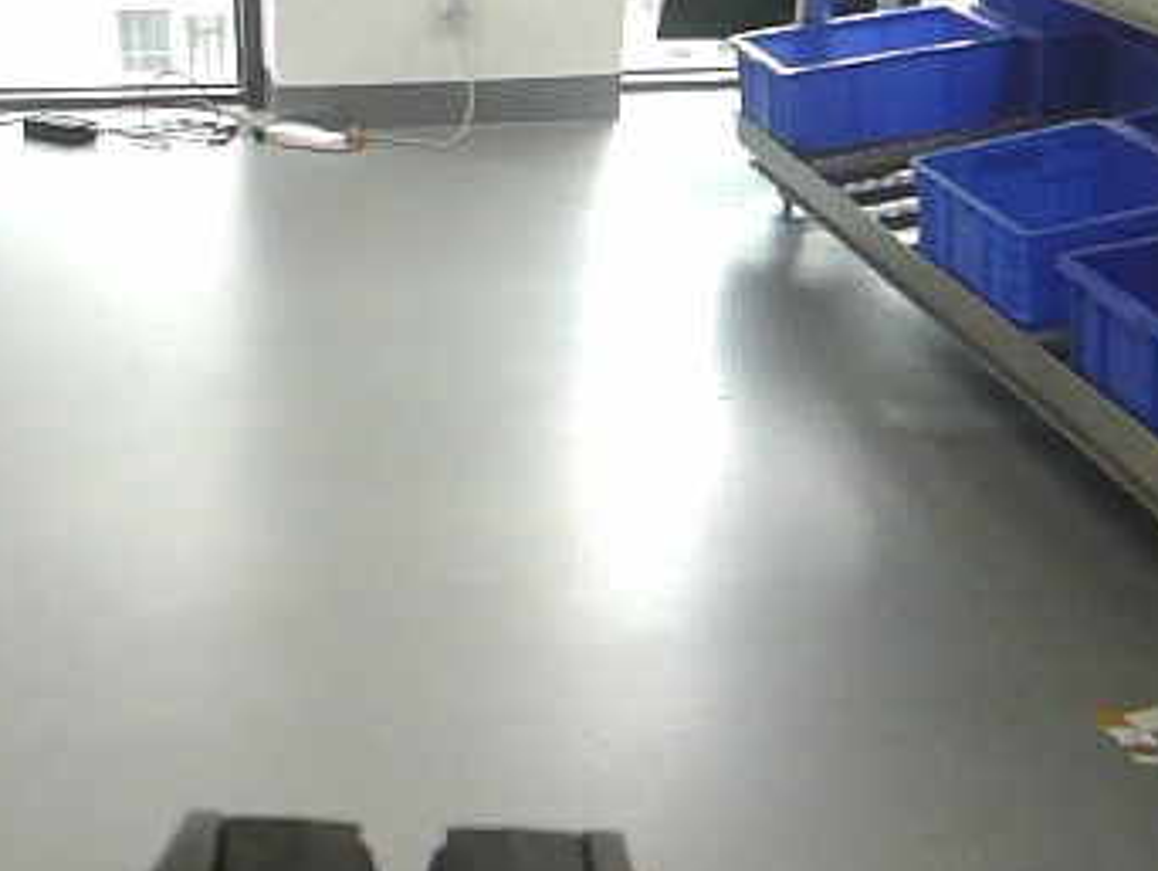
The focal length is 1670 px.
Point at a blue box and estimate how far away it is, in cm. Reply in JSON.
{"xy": [922, 69], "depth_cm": 304.6}
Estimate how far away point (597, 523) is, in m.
2.283
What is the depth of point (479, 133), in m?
4.076
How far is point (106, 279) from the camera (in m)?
3.206
